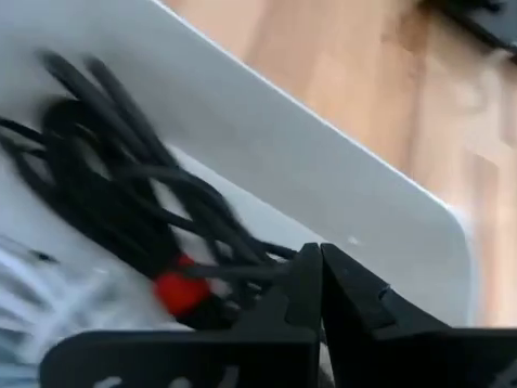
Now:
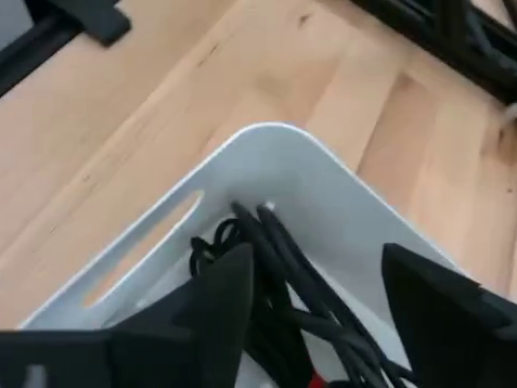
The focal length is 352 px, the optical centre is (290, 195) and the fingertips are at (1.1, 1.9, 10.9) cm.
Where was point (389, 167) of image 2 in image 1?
[283, 55]
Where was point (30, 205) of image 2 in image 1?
out of view
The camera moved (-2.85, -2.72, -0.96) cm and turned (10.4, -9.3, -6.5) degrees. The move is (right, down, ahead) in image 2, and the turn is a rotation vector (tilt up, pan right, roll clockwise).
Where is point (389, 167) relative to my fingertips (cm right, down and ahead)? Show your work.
Match in image 1: (283, 55)
Lens distortion: small
Without the rotation = (283, 55) rotated by (-10.4, 9.3, 6.5) degrees = (351, 127)
Disparity in y = 127 - 167 = -40 px
Pixels from centre = 127 - 195 = -68 px
Depth = (focal length * move down - pixels from centre * move ahead) / disparity = (352 * (-2.72) - (-68) * (-0.96)) / (-40) = (-957.44 - 65.28) / (-40) = -1022.72 / (-40) = 25.6 cm
Right of the camera = (x - centre x) * depth / focal length = (389 - 290) * 25.6 / 352 = 7.2 cm
Down from the camera = (y - centre y) * depth / focal length = (167 - 195) * 25.6 / 352 = -2.0 cm
Offset = (right, down, depth) - fingertips = (7.2, -2.0, 25.6) - (1.1, 1.9, 10.9) = (6.1, -3.9, 14.7) cm
If I closed now, would that point be between the fingertips? no
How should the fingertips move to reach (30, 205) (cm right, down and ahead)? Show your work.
Match in image 1: out of view, so can't triangulate
Depth ≈ 17.0 cm
Right of the camera = (x - centre x) * depth / focal length = (30 - 290) * 17.0 / 352 = -12.6 cm
Down from the camera = (y - centre y) * depth / focal length = (205 - 195) * 17.0 / 352 = 0.5 cm
Offset = (right, down, depth) - fingertips = (-12.6, 0.5, 17.0) - (1.1, 1.9, 10.9) = (-13.7, -1.4, 6.1) cm
If I closed now, would that point be between the fingertips? no
